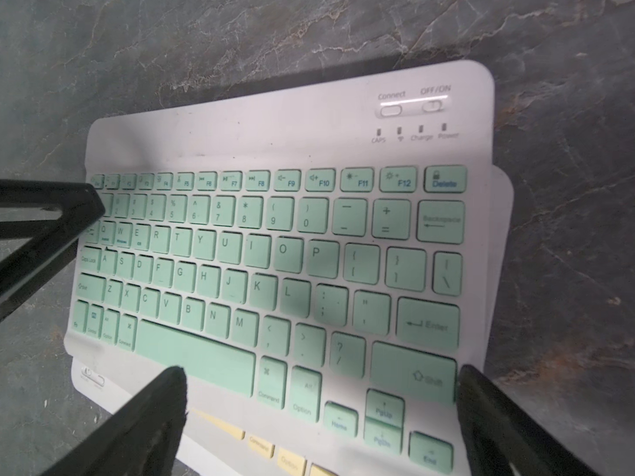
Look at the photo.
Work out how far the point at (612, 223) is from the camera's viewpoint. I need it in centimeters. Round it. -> 11 centimeters
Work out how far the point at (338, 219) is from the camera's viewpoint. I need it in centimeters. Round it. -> 14 centimeters
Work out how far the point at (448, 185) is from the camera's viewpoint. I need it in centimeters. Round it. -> 12 centimeters
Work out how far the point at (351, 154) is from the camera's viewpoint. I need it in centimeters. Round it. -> 13 centimeters
